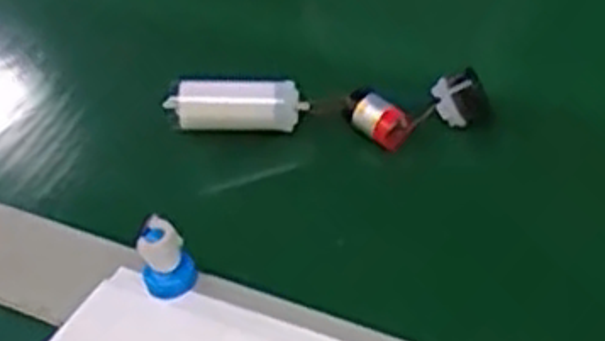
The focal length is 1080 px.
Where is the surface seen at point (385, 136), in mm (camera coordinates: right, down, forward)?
(33, -14, 433)

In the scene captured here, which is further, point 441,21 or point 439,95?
point 441,21

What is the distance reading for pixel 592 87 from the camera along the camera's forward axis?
100.8cm

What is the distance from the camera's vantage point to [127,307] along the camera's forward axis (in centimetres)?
39.6

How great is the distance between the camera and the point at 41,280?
0.465 meters

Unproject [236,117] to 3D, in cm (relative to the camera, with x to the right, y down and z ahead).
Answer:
(-2.7, -2.2, 45.1)

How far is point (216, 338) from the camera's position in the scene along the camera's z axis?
37.8 centimetres

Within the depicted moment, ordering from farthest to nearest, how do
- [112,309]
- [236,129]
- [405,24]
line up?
[405,24] → [236,129] → [112,309]

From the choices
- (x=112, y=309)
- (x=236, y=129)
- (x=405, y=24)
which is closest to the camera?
(x=112, y=309)

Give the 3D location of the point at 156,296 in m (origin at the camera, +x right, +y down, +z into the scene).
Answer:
(-0.052, 0.045, 0.397)

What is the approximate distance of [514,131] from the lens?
3.424 feet

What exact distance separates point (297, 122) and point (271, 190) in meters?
0.046

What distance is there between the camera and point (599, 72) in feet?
3.326

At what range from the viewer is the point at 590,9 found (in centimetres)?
98.1

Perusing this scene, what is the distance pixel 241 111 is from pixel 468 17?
22.52 inches

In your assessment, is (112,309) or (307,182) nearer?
(112,309)

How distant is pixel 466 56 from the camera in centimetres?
99.4

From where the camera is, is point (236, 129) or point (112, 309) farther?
point (236, 129)

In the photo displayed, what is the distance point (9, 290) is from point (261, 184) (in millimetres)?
115

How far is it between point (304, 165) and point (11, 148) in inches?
23.92

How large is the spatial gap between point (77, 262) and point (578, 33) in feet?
2.171

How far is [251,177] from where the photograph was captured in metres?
0.485

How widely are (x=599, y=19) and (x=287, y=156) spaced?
60.4 centimetres
